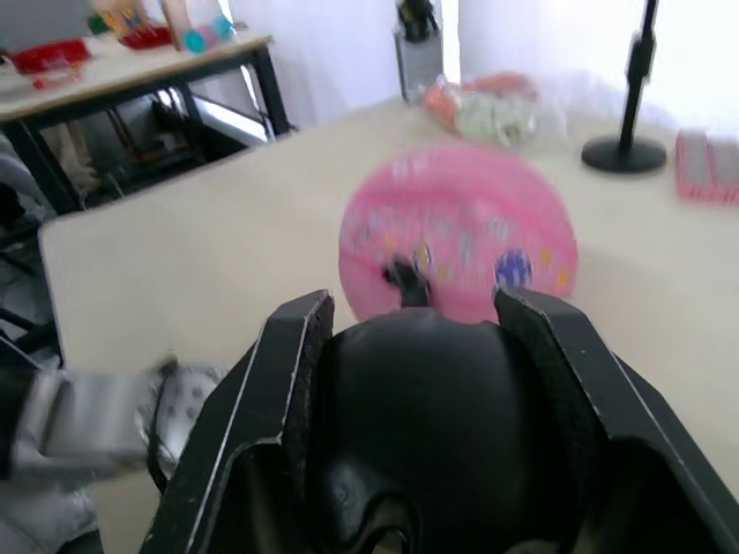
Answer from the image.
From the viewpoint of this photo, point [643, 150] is 56.8 centimeters away.
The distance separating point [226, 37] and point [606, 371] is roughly 171.0 centimeters.
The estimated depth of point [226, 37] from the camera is 148.4 centimeters.
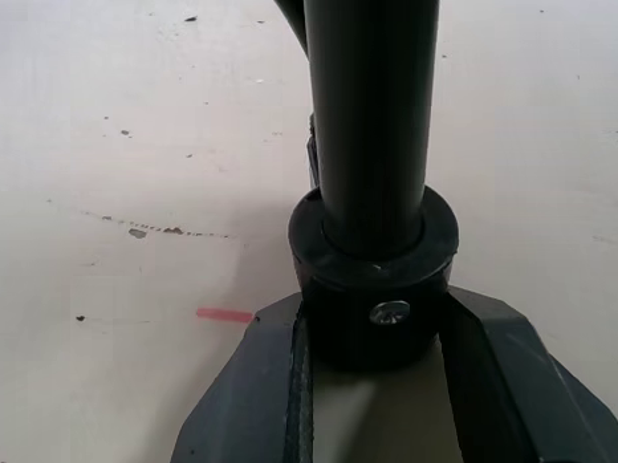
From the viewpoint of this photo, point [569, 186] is 13.1 centimeters away.
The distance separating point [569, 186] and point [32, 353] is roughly 12.8 centimeters.
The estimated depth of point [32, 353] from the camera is 10.1 centimeters.
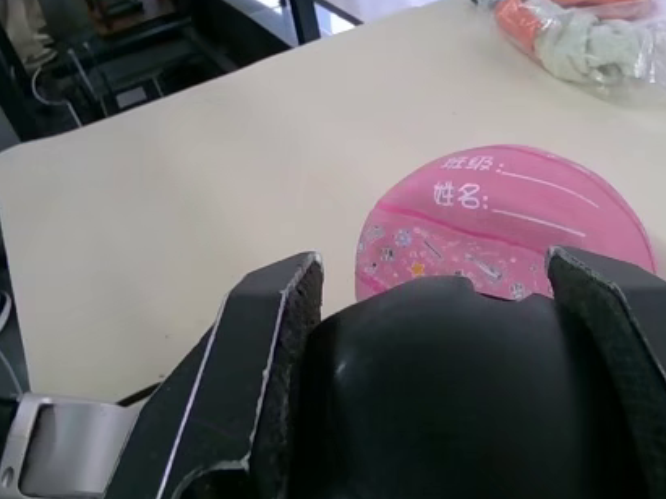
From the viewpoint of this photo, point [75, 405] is 33.9 centimeters away.
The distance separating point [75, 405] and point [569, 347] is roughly 31.8 centimeters.
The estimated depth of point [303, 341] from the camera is 8.4 centimeters.
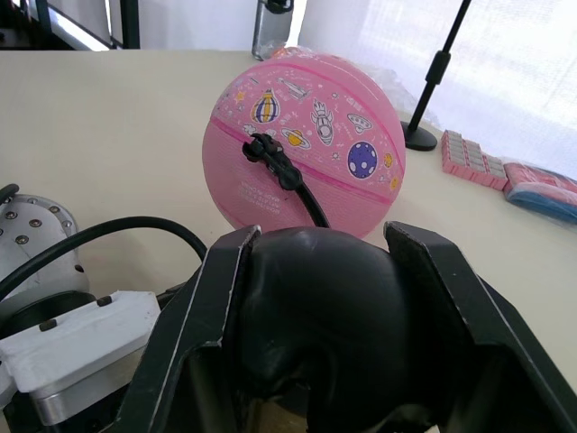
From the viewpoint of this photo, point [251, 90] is 23.6 centimeters away.
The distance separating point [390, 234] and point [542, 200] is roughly 50.5 centimeters.
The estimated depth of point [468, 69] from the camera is 68.4 centimeters.
